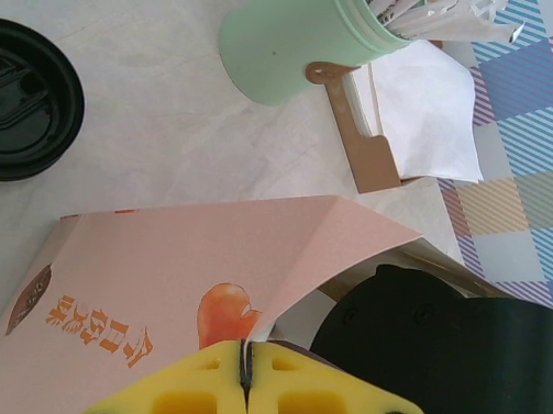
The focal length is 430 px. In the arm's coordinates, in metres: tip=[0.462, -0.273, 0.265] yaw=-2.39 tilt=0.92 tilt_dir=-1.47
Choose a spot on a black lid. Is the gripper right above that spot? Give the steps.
Black lid: at (13, 114)
Spot straight below the gripper: (96, 340)
Gap right in the picture ≈ -0.020 m
Gap up in the picture ≈ 0.128 m
Picture right, in the arm's axes = (cos(yaw), sin(yaw)) = (cos(-2.39), sin(-2.39)) = (-0.731, -0.683)
Picture up, in the arm's axes = (-sin(yaw), cos(yaw)) = (0.683, -0.731)
Move = gap right * picture right + gap up * picture up = -0.020 * (-0.731, -0.683) + 0.128 * (0.683, -0.731) = (0.102, -0.080) m
New position = tip + move = (0.462, -0.273) + (0.102, -0.080) = (0.564, -0.353) m
Distance to move = sqrt(0.102^2 + (-0.080)^2) = 0.130 m
Lined up (within 0.02 m)? 0.130 >= 0.02, so no
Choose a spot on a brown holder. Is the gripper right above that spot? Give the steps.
Brown holder: at (371, 157)
Spot straight below the gripper: (96, 340)
Gap right in the picture ≈ 0.347 m
Gap up in the picture ≈ 0.177 m
Picture right, in the arm's axes = (cos(yaw), sin(yaw)) = (cos(-2.39), sin(-2.39)) = (-0.731, -0.683)
Picture up, in the arm's axes = (-sin(yaw), cos(yaw)) = (0.683, -0.731)
Move = gap right * picture right + gap up * picture up = 0.347 * (-0.731, -0.683) + 0.177 * (0.683, -0.731) = (-0.133, -0.366) m
New position = tip + move = (0.462, -0.273) + (-0.133, -0.366) = (0.329, -0.639) m
Distance to move = sqrt((-0.133)^2 + (-0.366)^2) = 0.389 m
Lined up (within 0.02 m)? 0.389 >= 0.02, so no
